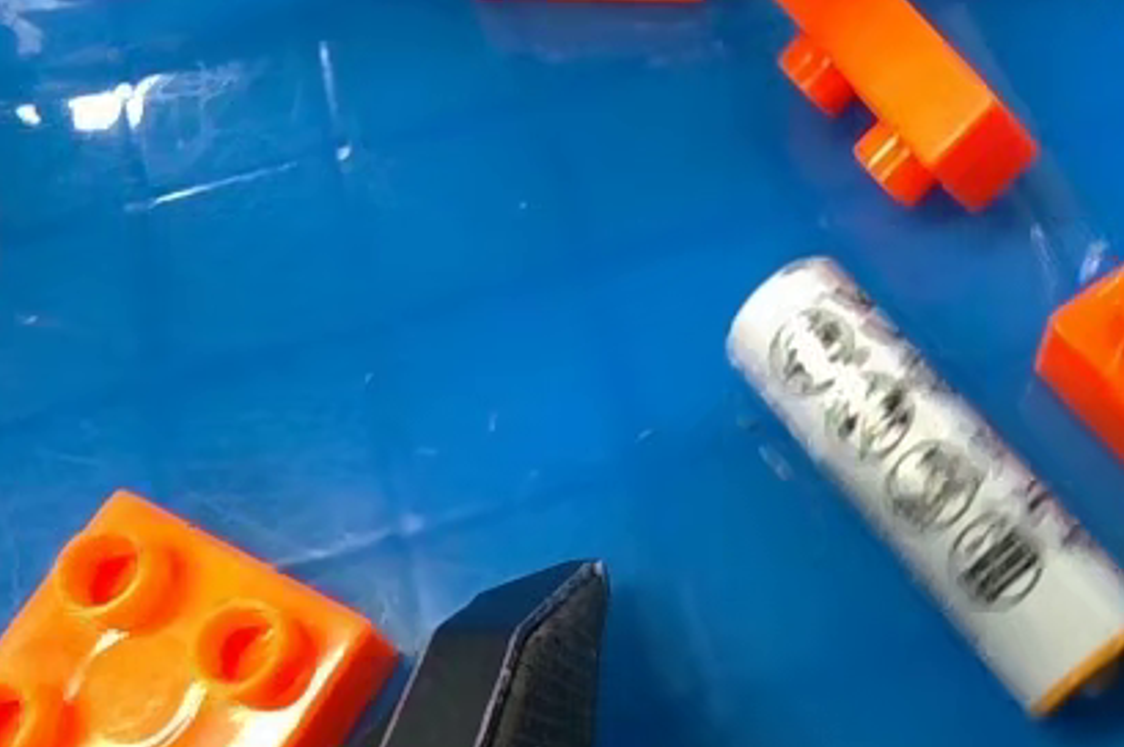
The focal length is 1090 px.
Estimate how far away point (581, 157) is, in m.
0.13
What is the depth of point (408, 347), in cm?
12.1
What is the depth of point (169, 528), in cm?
10.1
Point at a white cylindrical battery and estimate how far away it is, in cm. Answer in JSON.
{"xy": [976, 525], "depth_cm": 9.6}
